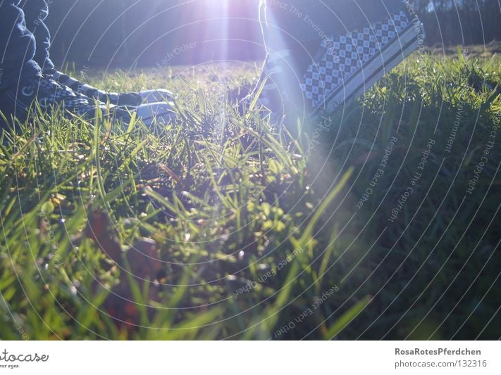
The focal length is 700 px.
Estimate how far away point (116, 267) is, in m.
0.59
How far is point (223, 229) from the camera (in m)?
0.63
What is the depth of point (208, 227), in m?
0.62
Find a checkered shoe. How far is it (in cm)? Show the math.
Position in the image: (359, 60)
Opposite edges: (305, 96), (418, 20)
Size in pixels = sqrt((418 - 305)^2 + (96 - 20)^2) = 136 px
True size ≈ 18.0 cm
Depth = focal length * true size / size in pixels = 700 * 18.0 / 136 = 92.6 cm
